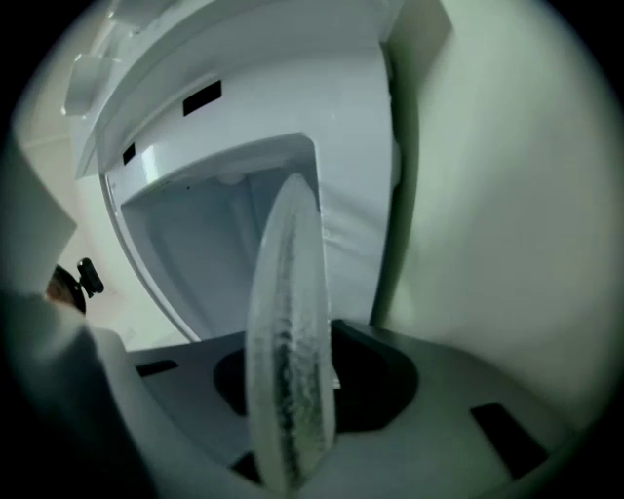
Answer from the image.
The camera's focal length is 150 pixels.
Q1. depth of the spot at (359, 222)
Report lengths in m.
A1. 0.063

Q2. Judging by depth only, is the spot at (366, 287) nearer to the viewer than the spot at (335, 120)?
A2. no

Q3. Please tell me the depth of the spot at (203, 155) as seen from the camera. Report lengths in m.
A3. 0.062

